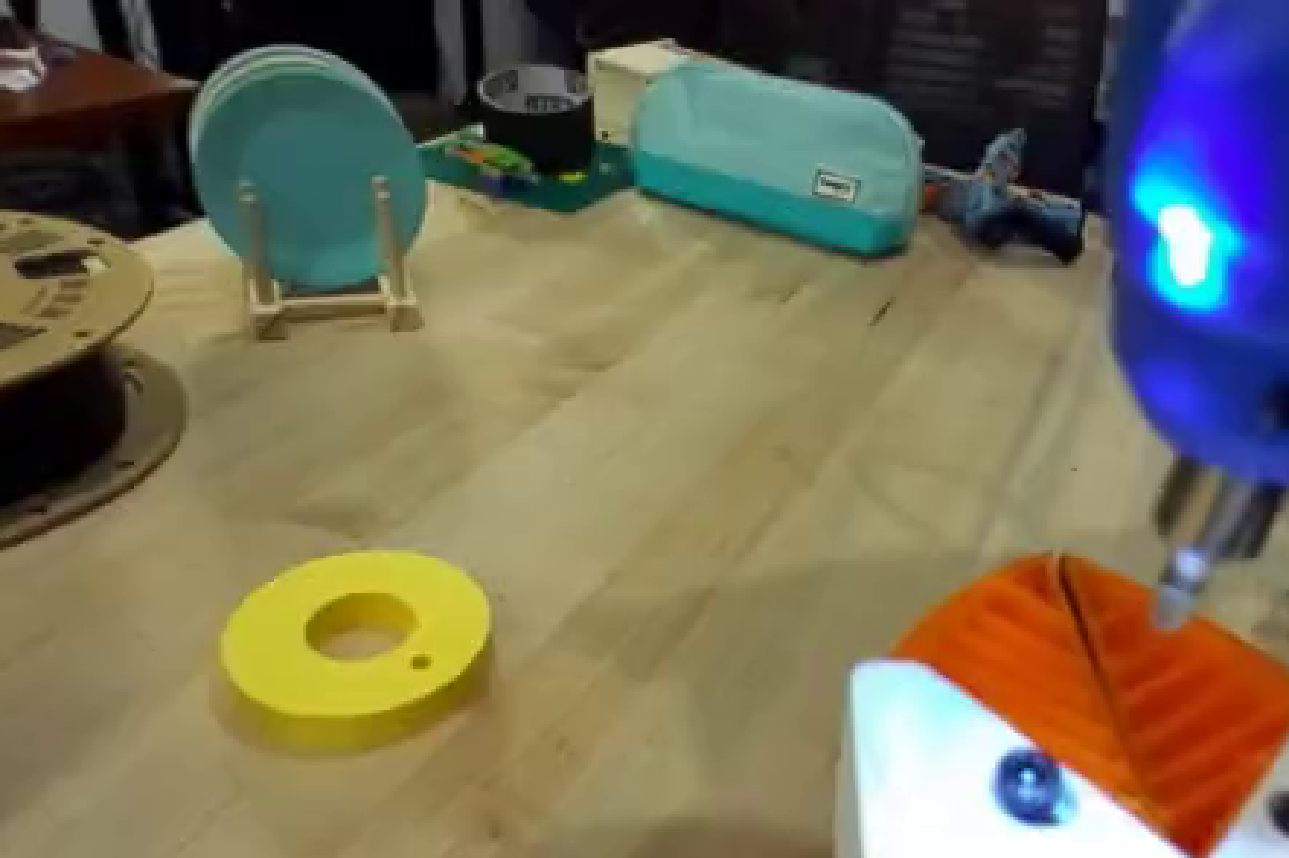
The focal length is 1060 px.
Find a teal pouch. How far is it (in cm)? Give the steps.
Pixel: (772, 149)
Edge pixels: (634, 123), (921, 187)
Apparent size = sqrt((921 - 634)**2 + (187 - 123)**2) = 294 px
Real size ~ 22.4 cm
Distance from the camera = focal length * real size / apparent size = 1060 * 22.4 / 294 = 80.8 cm
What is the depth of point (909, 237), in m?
0.791
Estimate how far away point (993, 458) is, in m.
0.557
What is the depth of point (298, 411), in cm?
51.6
